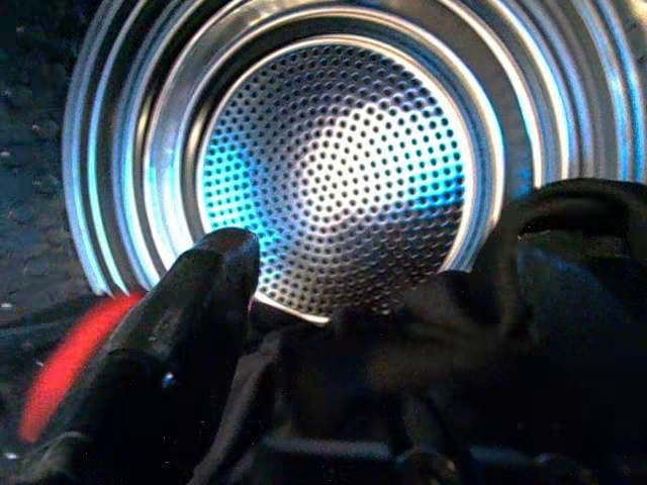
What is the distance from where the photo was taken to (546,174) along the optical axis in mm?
356

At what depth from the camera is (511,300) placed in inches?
4.46

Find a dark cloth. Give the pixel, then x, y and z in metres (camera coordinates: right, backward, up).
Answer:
[465, 345], at (0.043, -0.122, -0.032)

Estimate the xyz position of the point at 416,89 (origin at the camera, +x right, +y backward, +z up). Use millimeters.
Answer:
(93, -413, 150)

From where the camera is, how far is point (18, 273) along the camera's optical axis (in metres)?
0.434

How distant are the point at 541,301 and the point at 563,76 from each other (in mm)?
307

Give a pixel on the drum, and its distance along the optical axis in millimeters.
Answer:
(334, 172), 465 millimeters

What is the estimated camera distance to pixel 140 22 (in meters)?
0.422

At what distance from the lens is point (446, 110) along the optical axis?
402 millimetres

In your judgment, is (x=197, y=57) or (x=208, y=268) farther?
(x=197, y=57)

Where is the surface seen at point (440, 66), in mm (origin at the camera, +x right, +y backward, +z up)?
(112, -391, 165)

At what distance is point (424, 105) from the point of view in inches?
16.23

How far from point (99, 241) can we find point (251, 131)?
22.0cm

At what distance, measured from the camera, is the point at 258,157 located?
490 mm

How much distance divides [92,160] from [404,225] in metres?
0.362

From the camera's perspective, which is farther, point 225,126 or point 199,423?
point 225,126

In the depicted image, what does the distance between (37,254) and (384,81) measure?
0.421m

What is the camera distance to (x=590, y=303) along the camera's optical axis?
7.5 centimetres

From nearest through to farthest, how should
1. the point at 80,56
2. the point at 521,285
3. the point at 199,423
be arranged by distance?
the point at 199,423 < the point at 521,285 < the point at 80,56
